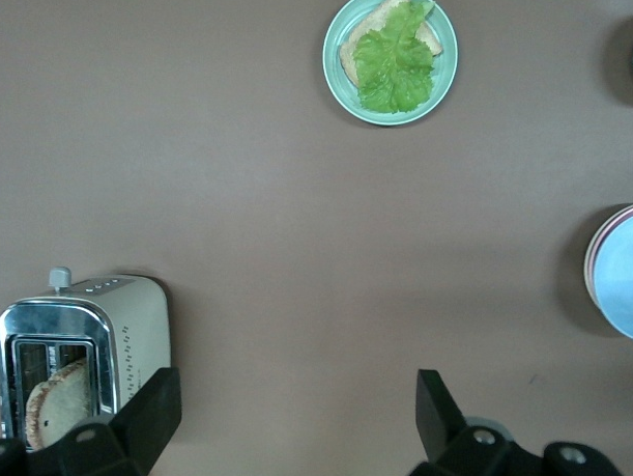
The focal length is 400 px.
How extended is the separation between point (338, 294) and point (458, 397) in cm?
26.5

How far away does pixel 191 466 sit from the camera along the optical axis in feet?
2.266

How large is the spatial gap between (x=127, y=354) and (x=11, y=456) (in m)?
0.481

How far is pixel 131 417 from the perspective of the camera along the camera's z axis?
11.8 centimetres

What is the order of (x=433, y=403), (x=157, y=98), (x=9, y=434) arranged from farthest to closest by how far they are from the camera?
(x=157, y=98) > (x=9, y=434) > (x=433, y=403)

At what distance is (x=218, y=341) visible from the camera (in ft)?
2.191

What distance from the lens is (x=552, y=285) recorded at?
0.631 metres

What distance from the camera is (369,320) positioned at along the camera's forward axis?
65.0 centimetres

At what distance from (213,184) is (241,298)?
189 millimetres

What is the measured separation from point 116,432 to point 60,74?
70.6 centimetres

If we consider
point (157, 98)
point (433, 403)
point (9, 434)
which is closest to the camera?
point (433, 403)

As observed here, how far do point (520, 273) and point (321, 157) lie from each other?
1.202 feet

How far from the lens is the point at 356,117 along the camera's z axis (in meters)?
0.623

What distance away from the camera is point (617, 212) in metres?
0.615

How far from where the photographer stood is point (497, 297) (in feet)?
2.090

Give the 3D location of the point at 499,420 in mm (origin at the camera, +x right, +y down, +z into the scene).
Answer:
(305, 304, 655)

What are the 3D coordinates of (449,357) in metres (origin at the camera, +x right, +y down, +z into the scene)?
(0.217, 0.195, 0.649)

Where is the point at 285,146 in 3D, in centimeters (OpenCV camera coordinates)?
(-4.9, -14.3, 63.3)

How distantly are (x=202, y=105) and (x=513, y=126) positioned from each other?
485 millimetres

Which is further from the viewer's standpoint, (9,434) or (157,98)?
(157,98)

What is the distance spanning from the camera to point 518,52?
603 mm

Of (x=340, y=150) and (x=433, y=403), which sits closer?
(x=433, y=403)
